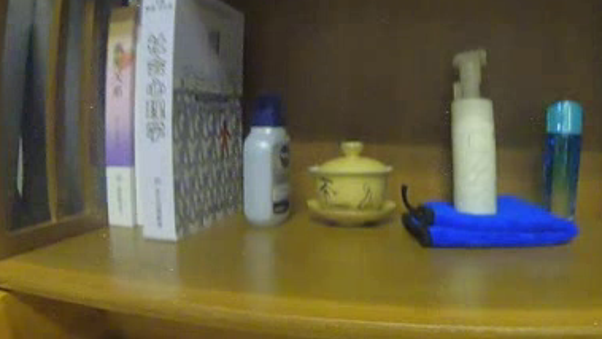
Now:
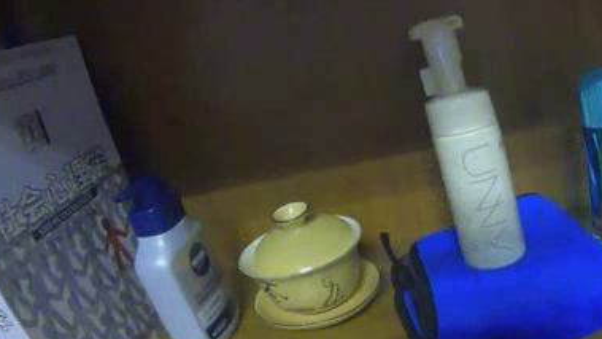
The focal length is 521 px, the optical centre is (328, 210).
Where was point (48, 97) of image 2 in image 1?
[227, 30]
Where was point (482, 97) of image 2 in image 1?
[488, 104]
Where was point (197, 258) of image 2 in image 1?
[284, 155]
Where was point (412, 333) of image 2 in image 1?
[413, 230]
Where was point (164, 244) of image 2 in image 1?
[270, 134]
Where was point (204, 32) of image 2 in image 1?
[323, 36]
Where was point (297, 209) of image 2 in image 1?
[355, 145]
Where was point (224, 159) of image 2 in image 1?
[305, 122]
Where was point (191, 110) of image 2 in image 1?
[295, 83]
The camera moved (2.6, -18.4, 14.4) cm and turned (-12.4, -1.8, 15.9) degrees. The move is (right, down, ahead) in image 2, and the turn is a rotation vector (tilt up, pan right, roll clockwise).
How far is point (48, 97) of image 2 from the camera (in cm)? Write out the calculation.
Same point in image 1: (227, 30)
Lens distortion: too large to triangulate
Estimated depth ~ 29.6 cm
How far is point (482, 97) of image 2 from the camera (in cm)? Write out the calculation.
Same point in image 1: (488, 104)
Lens distortion: too large to triangulate
Estimated depth ~ 29.4 cm
